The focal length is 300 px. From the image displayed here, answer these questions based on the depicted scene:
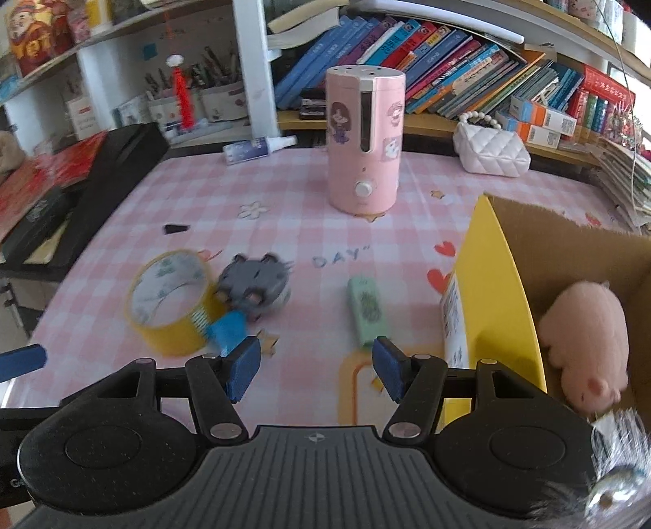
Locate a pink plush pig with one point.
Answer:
[586, 342]

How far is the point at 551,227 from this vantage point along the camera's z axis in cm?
16.8

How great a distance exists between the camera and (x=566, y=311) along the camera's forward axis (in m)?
0.173

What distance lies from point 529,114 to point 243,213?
1.755 feet

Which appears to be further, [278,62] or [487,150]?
[278,62]

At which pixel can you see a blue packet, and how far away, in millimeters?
[227, 332], 225 millimeters

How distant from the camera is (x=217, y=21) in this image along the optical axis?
53.4 centimetres

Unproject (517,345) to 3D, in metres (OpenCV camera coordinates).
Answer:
(0.091, 0.034, 0.111)

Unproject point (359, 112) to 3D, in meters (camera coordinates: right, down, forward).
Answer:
(0.043, -0.149, 0.258)

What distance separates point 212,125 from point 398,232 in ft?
1.601

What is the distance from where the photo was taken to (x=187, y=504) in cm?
3.5

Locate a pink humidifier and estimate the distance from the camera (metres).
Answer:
(363, 138), 0.276 metres

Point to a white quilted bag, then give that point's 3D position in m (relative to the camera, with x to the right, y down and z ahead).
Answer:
[490, 152], at (0.272, -0.181, 0.385)

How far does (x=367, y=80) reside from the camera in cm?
23.3

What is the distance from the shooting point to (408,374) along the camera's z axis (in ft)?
0.293

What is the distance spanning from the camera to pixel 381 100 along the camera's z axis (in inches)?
9.78

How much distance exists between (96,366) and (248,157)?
375 millimetres

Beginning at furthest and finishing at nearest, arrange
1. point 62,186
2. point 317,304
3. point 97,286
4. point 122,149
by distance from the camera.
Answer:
point 122,149
point 62,186
point 97,286
point 317,304

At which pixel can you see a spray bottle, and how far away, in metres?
[257,147], 0.455 metres

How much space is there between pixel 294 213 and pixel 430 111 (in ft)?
1.239

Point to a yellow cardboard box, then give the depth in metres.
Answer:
[497,284], 0.142 metres

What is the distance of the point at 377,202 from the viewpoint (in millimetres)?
336

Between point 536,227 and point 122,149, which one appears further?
point 122,149
